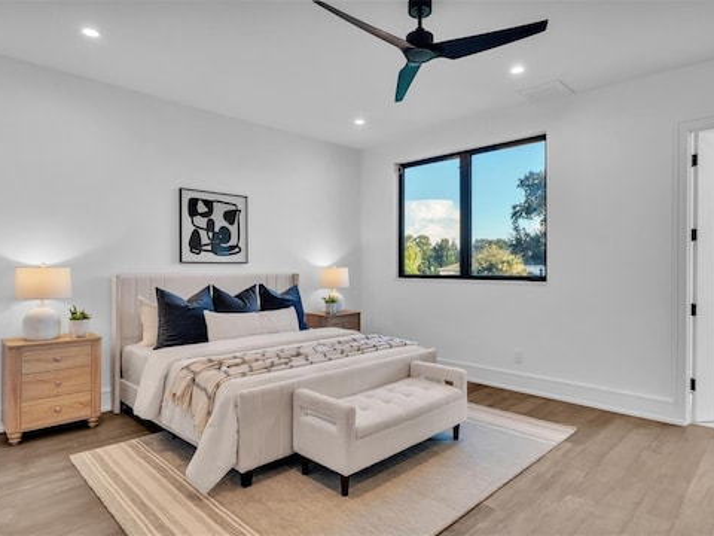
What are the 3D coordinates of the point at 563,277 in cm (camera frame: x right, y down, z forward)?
(195, 9, 428)

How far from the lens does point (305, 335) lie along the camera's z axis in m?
4.19

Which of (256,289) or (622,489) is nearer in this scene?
(622,489)

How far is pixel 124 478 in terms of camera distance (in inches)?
108

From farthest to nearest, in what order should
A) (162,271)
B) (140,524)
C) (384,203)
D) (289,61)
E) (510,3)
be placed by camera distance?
(384,203), (162,271), (289,61), (510,3), (140,524)

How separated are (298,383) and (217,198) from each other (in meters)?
2.63

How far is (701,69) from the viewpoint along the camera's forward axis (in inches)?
137

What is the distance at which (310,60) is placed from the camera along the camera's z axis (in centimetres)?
354

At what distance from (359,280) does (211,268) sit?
214cm

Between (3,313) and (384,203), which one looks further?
(384,203)

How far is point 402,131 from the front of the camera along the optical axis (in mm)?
5430

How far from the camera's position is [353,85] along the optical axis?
404cm

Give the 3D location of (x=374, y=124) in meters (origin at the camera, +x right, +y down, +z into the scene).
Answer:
(0.20, -1.61, 5.14)

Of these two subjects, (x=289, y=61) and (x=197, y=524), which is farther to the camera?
(x=289, y=61)

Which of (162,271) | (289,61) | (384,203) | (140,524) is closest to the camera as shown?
(140,524)

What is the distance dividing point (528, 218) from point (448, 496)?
121 inches

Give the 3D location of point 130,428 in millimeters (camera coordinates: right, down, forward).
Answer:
(-1765, 1247, 3641)

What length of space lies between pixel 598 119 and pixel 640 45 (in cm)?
87

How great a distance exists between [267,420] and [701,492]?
99.0 inches

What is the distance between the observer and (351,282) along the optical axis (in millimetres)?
6201

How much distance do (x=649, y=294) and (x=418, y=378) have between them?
2.08m

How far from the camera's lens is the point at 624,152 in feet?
12.8

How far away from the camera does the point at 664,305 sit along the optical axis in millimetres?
3676
